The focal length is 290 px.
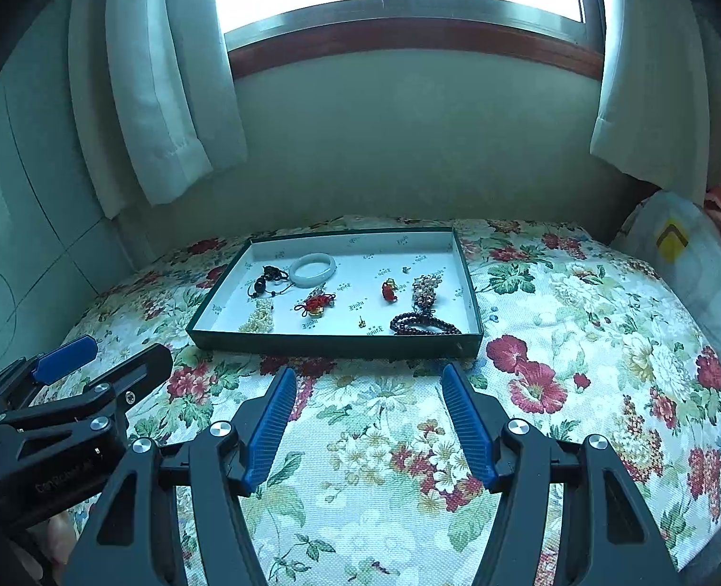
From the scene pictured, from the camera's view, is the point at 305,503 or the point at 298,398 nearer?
the point at 305,503

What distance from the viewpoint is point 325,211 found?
60.6cm

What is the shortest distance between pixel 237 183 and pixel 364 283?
15.94 inches

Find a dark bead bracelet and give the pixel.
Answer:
[423,324]

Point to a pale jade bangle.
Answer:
(312,269)

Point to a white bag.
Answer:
[674, 240]

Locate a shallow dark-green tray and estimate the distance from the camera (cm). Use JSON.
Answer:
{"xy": [337, 348], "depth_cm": 28.4}

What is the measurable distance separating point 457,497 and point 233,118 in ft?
2.124

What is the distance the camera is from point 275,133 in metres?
0.508

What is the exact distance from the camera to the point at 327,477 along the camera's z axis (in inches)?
7.86

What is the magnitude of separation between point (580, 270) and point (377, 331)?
0.330 meters

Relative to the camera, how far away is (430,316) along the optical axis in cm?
31.8

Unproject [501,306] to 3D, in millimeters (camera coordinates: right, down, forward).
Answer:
(170, 16, 322)

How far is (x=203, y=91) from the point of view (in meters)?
0.378

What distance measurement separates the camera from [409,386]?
25.9 cm

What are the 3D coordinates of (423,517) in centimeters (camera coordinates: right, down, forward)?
(4.5, 16.5, 16.3)

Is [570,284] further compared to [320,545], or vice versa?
[570,284]

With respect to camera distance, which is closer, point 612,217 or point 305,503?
point 305,503

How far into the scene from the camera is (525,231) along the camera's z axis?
1.604ft

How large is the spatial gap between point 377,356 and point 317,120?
0.462 metres

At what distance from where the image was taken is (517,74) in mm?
392
